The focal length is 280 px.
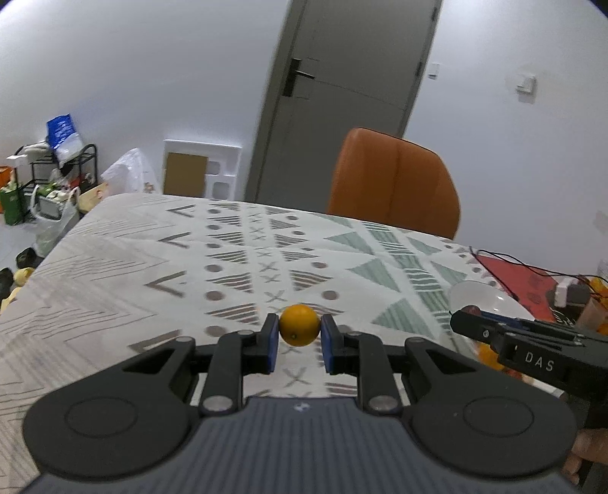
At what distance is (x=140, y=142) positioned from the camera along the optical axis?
1374 mm

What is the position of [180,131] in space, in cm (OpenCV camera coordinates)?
(-68.7, -69.7, 140.4)

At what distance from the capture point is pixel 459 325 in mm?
192

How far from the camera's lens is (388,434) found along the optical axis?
0.157 feet

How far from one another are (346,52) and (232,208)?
1424 mm

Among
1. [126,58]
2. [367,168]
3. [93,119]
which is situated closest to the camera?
[367,168]

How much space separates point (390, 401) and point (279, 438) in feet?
0.10

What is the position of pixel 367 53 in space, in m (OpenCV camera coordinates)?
(0.385, -1.163, 1.311)

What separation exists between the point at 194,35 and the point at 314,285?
1565 mm

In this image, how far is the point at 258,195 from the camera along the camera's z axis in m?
1.71

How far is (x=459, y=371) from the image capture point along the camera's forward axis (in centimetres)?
7.4

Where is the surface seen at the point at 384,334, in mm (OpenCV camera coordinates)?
(87, 85, 279)

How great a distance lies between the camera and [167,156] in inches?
55.59

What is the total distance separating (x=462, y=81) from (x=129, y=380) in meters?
1.63

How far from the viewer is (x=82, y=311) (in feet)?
0.65

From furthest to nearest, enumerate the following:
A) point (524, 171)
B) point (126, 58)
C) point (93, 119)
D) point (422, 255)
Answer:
1. point (93, 119)
2. point (126, 58)
3. point (524, 171)
4. point (422, 255)

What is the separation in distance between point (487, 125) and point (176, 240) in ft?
4.27

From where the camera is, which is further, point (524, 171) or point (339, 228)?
point (524, 171)

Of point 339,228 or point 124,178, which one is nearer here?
point 339,228

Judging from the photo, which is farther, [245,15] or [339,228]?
[245,15]

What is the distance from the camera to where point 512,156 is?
2.792ft

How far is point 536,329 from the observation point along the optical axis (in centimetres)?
17.0

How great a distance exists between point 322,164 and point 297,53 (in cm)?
69.5
